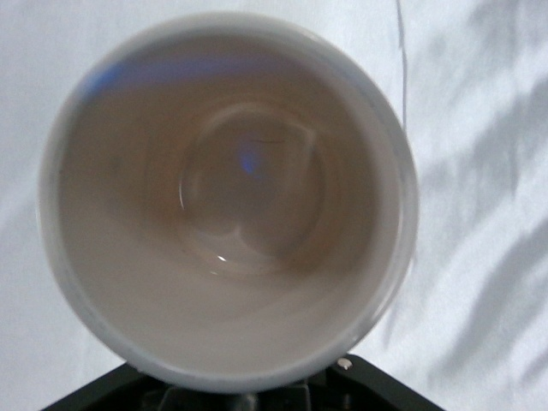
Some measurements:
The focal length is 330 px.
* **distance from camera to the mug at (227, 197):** 17.1cm
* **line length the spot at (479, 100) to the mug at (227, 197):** 18.7cm
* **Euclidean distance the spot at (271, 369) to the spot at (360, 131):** 7.7cm
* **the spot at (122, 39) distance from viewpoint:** 21.1cm
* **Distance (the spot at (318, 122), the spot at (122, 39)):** 15.3cm
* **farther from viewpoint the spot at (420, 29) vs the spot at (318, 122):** the spot at (420, 29)
